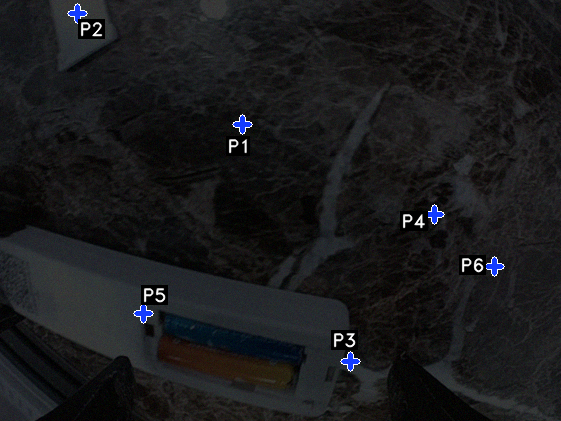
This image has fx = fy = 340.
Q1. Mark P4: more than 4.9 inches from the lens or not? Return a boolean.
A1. false

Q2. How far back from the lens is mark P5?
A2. roughly 3.7 inches

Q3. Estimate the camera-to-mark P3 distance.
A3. roughly 4.3 inches

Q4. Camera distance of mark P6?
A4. roughly 3.6 inches

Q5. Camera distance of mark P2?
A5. roughly 3.5 inches

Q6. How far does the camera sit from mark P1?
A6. roughly 3.7 inches

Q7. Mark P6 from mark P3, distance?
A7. roughly 2.3 inches

